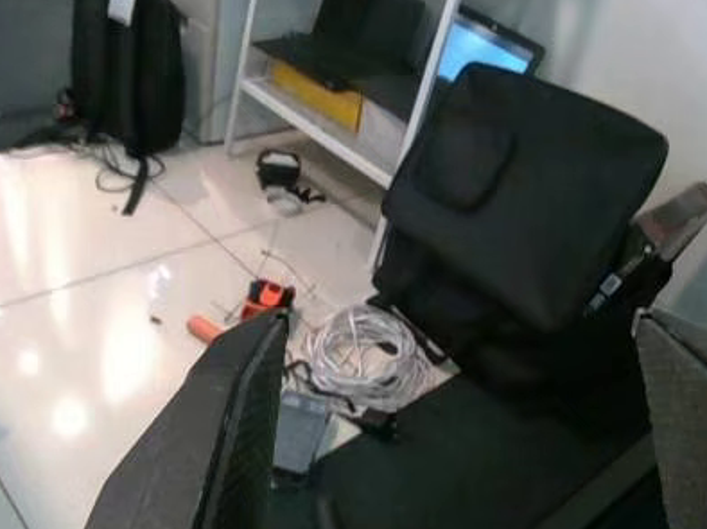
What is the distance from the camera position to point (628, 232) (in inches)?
37.83

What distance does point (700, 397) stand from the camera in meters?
0.088

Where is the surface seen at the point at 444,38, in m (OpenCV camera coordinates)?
(0.147, -0.365, 1.152)

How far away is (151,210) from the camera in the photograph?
1.427 metres

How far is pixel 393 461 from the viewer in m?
1.031

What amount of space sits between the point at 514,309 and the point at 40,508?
0.673 metres

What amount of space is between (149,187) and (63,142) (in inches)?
9.59

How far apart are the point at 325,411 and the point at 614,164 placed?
1.746ft

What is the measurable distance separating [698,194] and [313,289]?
66.1 cm

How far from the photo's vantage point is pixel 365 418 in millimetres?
1066

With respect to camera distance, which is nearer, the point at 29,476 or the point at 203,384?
the point at 203,384

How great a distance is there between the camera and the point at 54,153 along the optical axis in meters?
1.529

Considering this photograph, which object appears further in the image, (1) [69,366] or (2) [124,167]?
(2) [124,167]

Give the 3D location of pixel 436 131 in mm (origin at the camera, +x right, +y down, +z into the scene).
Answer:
(139, -220, 1190)

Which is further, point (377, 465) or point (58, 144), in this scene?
point (58, 144)

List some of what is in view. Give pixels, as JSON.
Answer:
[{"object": "black chair", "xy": [524, 221]}]

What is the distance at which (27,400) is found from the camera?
3.357ft

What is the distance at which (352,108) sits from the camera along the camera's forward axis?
1380mm
